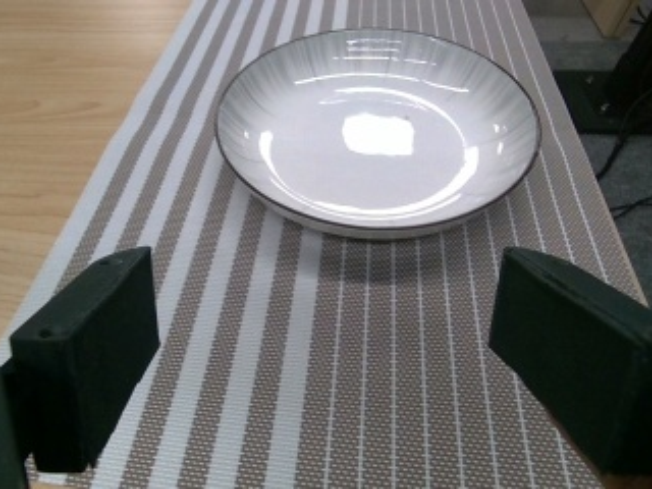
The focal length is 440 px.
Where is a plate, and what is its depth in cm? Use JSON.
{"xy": [377, 127], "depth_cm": 28.4}
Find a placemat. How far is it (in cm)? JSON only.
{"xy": [286, 337], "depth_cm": 20.7}
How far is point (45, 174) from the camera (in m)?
0.289
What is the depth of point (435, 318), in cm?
20.8
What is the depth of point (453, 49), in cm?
29.2
